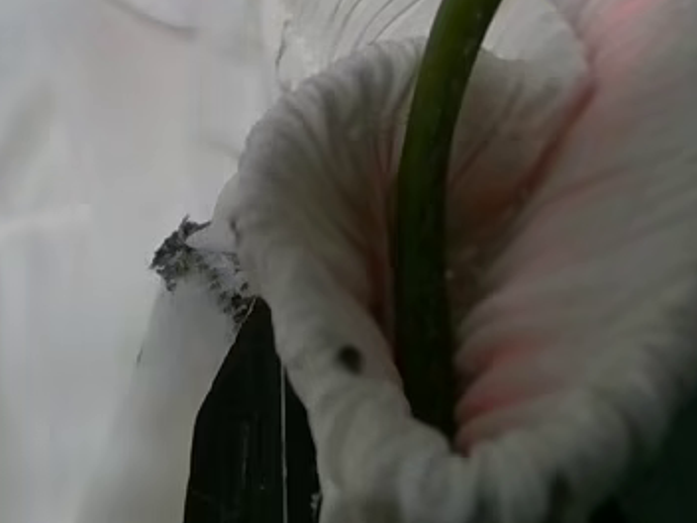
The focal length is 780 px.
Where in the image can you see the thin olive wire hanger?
[460, 38]

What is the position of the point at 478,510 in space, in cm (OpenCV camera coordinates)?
(1.1, 2.1, 6.6)

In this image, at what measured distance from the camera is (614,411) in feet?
0.251

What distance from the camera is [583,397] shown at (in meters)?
0.078

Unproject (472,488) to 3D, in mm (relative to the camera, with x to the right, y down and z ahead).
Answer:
(10, 19, 67)

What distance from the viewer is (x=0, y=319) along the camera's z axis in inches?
9.09

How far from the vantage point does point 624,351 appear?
0.082 metres

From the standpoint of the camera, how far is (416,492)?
0.218 ft

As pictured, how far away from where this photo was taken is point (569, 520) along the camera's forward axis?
0.225 feet

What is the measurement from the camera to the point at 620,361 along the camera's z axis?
0.267 feet

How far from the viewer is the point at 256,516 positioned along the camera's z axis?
0.067 m
